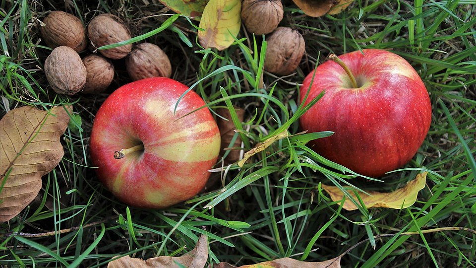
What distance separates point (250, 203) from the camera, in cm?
Approximately 40.5 cm.
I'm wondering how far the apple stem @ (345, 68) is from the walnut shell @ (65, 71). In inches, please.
I get 6.8 in.
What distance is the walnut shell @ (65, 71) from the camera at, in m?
About 0.356 m from the camera.
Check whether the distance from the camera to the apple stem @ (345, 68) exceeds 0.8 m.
Nope
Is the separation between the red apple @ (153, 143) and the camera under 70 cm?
Yep
